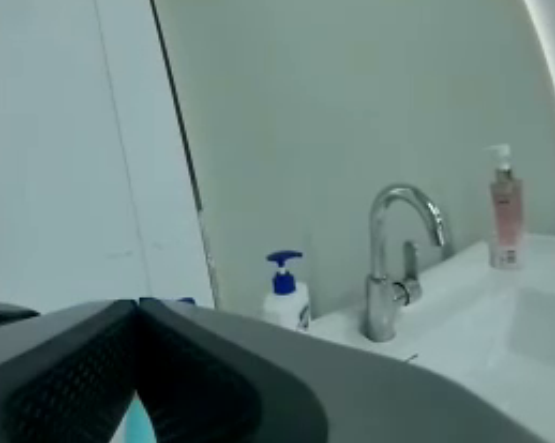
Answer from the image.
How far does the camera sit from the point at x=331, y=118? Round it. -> About 78 cm
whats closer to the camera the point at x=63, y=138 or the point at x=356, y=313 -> The point at x=63, y=138
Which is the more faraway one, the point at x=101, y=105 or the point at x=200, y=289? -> The point at x=200, y=289
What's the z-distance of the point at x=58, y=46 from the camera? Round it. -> About 38 cm
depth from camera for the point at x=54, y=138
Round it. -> About 40 cm
